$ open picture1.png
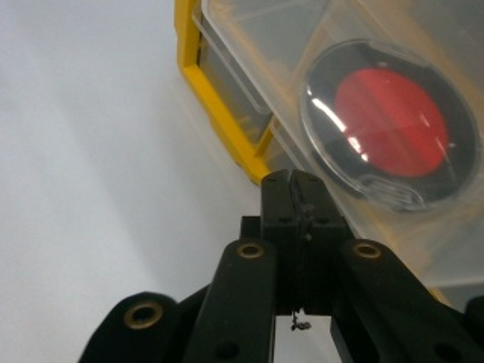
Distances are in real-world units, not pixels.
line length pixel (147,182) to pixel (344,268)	26.6 cm
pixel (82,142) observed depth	31.5 cm
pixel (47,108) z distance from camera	32.1 cm
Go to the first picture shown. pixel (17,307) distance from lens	25.4 cm
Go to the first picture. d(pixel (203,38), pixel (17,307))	26.8 cm
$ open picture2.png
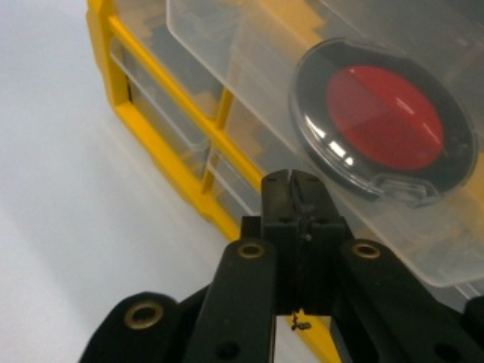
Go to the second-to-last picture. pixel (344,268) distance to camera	7.1 cm
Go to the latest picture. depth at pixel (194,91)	20.9 cm
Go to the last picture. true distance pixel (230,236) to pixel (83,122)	18.8 cm
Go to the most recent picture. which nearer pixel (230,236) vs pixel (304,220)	pixel (304,220)
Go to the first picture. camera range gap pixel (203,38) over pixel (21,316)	5.1 cm
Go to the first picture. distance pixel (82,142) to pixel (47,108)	5.0 cm
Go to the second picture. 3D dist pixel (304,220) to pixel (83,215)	25.7 cm
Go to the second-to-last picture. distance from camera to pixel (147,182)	31.2 cm
